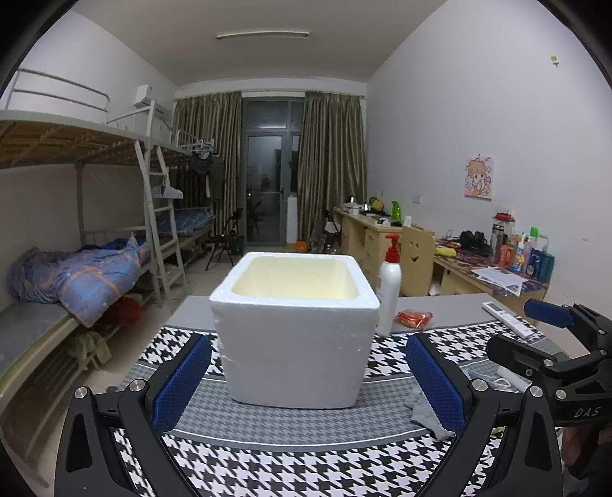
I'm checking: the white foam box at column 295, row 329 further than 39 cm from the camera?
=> Nope
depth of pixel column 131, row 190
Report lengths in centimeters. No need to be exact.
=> Close to 236 cm.
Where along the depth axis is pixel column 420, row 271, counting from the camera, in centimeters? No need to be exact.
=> The depth is 118 cm.
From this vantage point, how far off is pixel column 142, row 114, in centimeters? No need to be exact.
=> Somewhere near 217 cm.
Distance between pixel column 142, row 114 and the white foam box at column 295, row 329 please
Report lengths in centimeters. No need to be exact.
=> approx 374 cm
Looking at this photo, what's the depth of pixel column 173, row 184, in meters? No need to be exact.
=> 3.35 m or so.
